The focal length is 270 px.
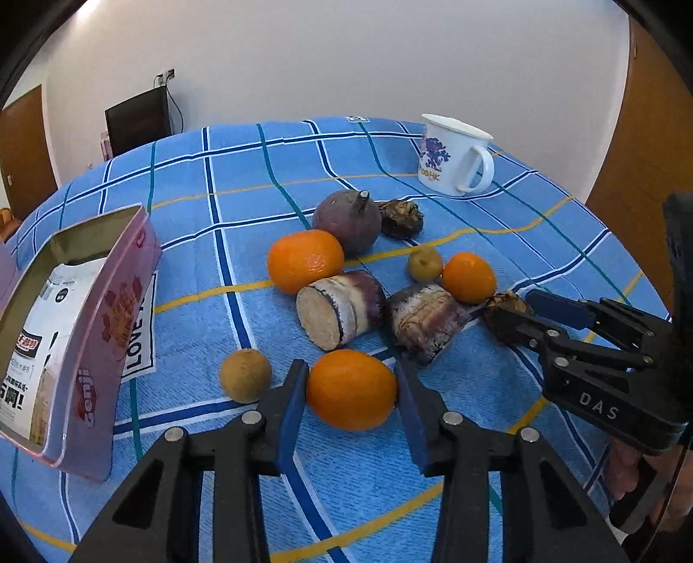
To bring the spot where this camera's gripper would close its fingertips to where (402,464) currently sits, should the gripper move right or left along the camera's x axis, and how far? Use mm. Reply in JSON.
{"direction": "right", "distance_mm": 24}

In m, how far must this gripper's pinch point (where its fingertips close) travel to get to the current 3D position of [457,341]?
0.074

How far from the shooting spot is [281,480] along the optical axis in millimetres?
93

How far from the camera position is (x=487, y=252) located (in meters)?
0.216

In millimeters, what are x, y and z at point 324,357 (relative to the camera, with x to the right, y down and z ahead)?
(-11, 26, 112)

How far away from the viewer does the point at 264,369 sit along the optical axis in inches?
4.70

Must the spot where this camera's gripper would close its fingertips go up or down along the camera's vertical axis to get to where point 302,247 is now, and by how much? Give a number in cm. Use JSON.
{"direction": "up", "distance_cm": 6.4}

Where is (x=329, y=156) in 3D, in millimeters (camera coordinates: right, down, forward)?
(-27, -192, 323)

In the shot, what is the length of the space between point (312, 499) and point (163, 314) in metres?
0.144

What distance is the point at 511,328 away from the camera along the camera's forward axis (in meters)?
0.143

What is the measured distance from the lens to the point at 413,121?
101.1 centimetres

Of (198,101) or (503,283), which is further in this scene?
(198,101)

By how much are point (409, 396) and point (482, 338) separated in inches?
3.80

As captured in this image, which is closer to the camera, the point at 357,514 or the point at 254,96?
the point at 357,514

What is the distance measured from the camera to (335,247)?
0.520 feet

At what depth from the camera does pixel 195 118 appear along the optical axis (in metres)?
1.143

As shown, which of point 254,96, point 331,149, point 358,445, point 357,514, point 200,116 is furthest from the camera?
point 200,116

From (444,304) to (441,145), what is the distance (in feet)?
0.809

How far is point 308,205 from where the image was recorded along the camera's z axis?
0.827ft

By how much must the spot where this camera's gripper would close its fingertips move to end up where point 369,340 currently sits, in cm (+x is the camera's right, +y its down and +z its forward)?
(1.2, -1.1, 2.2)

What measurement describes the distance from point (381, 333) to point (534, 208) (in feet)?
1.035

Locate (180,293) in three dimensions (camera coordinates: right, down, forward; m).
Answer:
(-0.118, -0.004, 0.160)

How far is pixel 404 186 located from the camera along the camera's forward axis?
30.7 centimetres

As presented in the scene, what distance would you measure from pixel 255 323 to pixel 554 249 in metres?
0.335

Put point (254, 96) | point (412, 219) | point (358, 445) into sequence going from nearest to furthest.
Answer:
point (358, 445)
point (412, 219)
point (254, 96)

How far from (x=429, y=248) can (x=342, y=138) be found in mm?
245

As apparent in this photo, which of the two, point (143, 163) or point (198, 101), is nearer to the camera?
point (143, 163)
